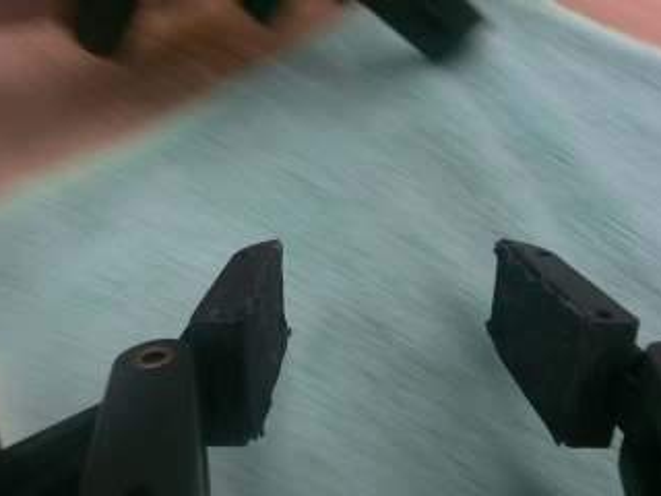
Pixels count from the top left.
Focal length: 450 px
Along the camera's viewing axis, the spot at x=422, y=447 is 10.5 cm out.
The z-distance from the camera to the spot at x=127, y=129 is 18.1 cm.
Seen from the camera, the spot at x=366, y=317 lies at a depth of 12.5 cm.
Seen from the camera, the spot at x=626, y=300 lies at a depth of 11.8 cm.
